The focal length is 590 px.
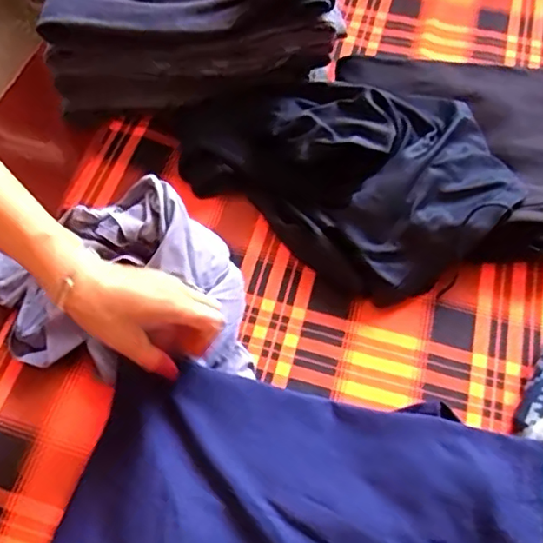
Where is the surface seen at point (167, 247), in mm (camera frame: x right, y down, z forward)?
(-94, -22, 528)

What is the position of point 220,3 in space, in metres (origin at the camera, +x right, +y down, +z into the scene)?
(-0.053, -0.276, 0.603)

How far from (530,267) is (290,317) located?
0.836 feet

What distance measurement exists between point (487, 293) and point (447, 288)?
0.048 meters

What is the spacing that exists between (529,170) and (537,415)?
0.270 meters

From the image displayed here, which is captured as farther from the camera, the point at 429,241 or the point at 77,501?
the point at 429,241

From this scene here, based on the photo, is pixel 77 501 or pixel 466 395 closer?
pixel 77 501

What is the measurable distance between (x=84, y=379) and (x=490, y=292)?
0.415 meters

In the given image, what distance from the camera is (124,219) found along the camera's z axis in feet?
1.766

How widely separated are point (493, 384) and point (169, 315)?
0.319 metres

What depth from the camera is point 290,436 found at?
1.697 feet

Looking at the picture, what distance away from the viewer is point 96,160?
665 mm

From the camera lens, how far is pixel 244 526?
1.535 feet

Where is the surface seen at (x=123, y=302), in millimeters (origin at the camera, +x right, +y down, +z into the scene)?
(-110, 23, 436)

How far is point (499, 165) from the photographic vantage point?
638 millimetres

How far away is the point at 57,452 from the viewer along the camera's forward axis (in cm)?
51.3

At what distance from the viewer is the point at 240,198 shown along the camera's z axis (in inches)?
25.82

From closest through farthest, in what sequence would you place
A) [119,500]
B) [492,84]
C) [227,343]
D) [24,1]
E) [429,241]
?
[119,500]
[227,343]
[429,241]
[492,84]
[24,1]

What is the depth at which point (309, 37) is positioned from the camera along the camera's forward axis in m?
0.605

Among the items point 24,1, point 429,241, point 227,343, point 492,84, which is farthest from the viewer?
point 24,1

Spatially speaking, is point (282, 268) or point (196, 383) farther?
point (282, 268)

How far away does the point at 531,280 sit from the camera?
62.2cm

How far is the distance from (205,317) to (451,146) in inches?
13.21
